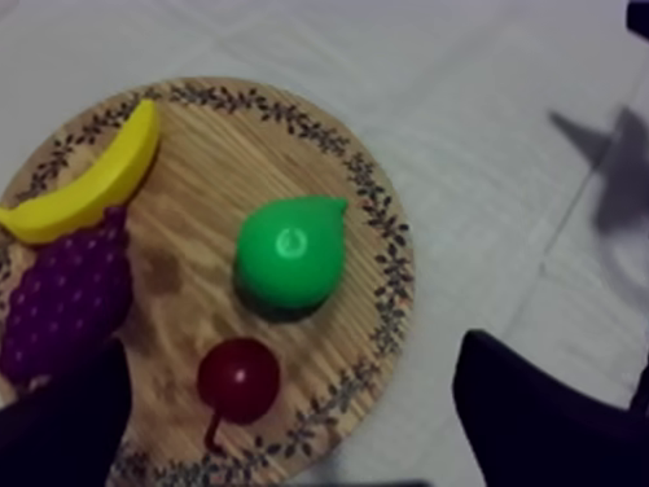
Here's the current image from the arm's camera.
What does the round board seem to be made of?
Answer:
Wood
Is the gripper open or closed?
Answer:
The gripper is open.
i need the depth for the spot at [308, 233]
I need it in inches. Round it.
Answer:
around 12 inches
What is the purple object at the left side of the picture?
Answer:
A toy bunch of grapes
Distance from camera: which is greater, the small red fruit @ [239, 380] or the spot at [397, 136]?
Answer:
the spot at [397, 136]
